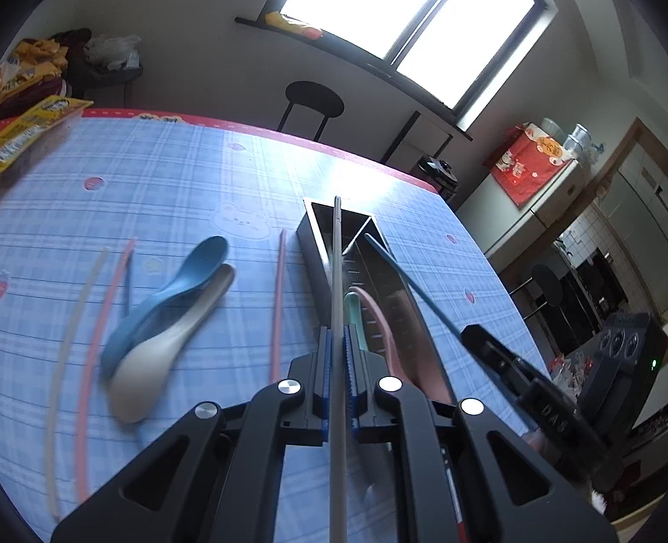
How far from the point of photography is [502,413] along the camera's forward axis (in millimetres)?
270

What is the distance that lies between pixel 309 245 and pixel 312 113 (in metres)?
1.030

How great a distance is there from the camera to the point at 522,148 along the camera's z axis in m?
1.340

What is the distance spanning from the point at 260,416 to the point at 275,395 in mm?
10

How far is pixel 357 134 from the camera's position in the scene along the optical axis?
4.174ft

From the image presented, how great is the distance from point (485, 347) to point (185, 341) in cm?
20.9

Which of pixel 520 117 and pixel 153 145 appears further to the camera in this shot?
pixel 520 117

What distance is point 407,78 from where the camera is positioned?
3.768 feet

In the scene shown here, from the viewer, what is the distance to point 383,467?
0.168 meters

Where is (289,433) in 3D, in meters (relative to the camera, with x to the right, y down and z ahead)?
(-0.013, 0.047, 0.066)

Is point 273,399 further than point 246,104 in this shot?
No

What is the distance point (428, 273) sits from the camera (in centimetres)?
38.2

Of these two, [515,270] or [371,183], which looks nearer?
[371,183]

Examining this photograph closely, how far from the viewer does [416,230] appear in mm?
454

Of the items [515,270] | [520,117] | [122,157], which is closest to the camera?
[122,157]

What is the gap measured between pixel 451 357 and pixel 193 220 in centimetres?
32.9

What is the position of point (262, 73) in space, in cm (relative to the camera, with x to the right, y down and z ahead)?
(-29.7, -81.7, 84.4)

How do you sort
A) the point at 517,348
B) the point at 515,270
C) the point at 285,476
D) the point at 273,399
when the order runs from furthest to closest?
1. the point at 515,270
2. the point at 517,348
3. the point at 285,476
4. the point at 273,399

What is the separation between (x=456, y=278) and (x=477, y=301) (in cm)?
5.7

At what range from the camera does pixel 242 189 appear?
0.298m

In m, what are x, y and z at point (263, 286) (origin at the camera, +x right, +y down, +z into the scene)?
(-0.063, 0.013, 0.231)

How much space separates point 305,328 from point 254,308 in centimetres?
4.7

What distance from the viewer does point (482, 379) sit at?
293 mm
